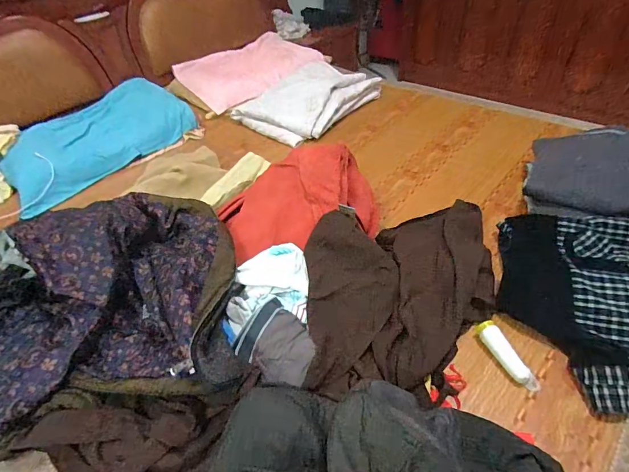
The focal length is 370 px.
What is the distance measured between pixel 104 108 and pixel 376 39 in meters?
1.868

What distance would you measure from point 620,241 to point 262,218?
77.9 cm

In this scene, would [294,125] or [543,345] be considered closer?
[543,345]

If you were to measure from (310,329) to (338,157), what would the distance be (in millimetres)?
447

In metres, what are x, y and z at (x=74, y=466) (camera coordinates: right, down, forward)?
(-0.396, 0.380, 0.611)

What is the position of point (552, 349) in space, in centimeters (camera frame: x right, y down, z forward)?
(45.7, 21.7, 70.8)

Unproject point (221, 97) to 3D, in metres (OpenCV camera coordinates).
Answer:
(-0.412, -0.618, 1.647)

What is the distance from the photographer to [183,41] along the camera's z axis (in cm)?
175.4

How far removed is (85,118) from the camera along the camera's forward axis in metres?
1.433

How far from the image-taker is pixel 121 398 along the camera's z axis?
2.154 feet

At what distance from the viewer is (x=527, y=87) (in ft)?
6.651

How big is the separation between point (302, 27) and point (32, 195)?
1591mm

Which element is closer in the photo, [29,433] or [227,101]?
[29,433]

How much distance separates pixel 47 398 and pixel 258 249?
1.542 feet

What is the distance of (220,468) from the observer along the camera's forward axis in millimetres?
505

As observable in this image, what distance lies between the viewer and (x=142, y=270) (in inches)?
31.08

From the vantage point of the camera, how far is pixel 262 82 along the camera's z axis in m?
1.688

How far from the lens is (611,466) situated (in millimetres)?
575

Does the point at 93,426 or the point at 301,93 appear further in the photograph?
the point at 301,93

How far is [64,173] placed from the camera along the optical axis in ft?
4.095

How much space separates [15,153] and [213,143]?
652mm

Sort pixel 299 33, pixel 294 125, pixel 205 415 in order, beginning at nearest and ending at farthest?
pixel 205 415, pixel 294 125, pixel 299 33

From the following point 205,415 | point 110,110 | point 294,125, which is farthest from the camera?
point 110,110
